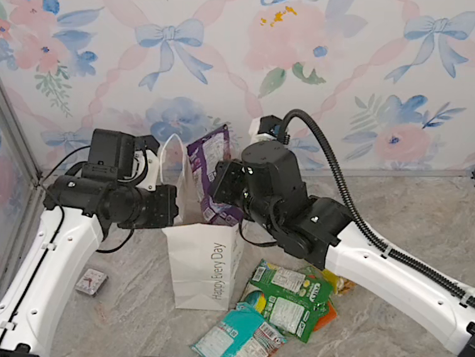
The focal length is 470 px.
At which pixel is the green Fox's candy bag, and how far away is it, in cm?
(294, 300), 94.6 cm
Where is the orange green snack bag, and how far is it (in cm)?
(332, 315), 96.0 cm
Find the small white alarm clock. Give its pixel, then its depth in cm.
(93, 281), 99.8 cm
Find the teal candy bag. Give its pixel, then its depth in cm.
(242, 345), 89.6 cm
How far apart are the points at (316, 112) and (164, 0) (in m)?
0.426
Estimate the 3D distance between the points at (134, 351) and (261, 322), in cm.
25.8
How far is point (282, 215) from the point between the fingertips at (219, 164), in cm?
22.5
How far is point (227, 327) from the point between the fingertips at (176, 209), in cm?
25.9
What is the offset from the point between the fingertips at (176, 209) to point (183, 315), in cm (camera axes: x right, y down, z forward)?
-0.1, 21.7, 14.5
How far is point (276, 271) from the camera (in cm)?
99.1
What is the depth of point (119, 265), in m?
1.053
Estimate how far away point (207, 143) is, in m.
0.833
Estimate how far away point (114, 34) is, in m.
0.978
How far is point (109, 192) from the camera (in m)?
0.582
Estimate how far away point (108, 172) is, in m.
0.625
